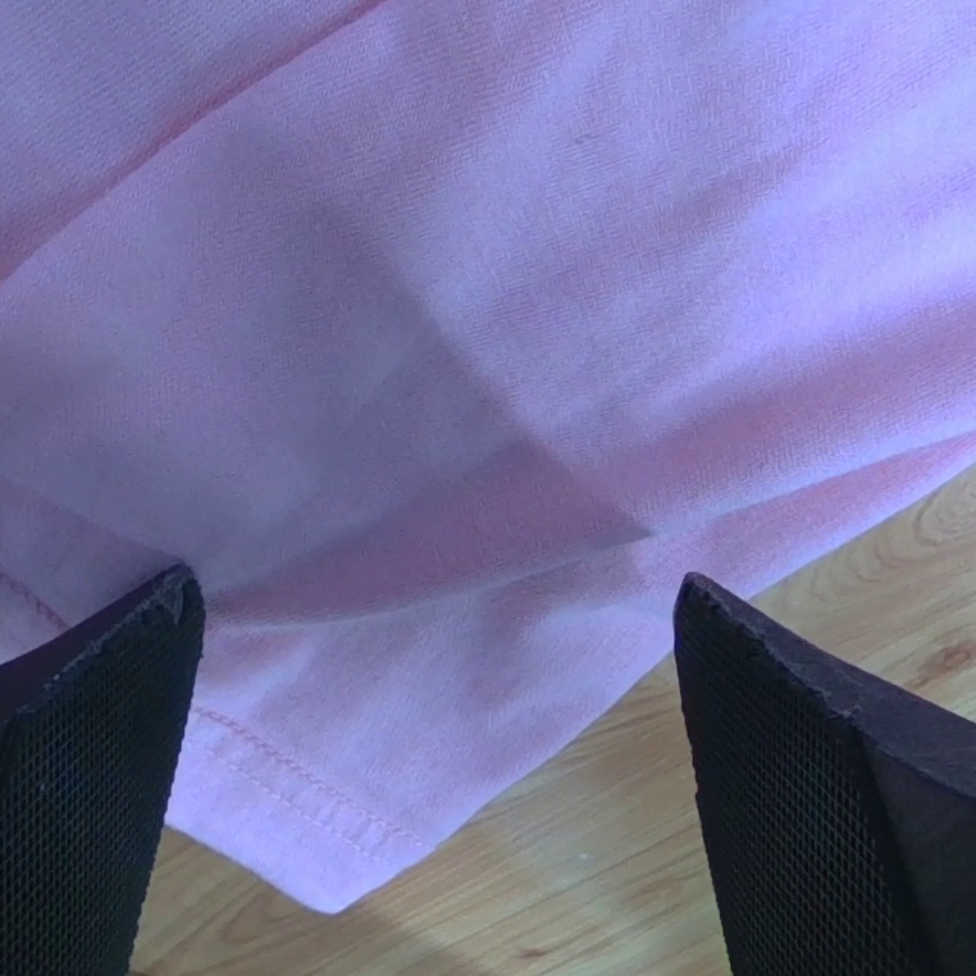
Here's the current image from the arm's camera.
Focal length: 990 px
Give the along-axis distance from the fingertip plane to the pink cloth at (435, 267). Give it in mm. Around 17 millimeters to go.
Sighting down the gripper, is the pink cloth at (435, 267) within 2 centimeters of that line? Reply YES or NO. NO.
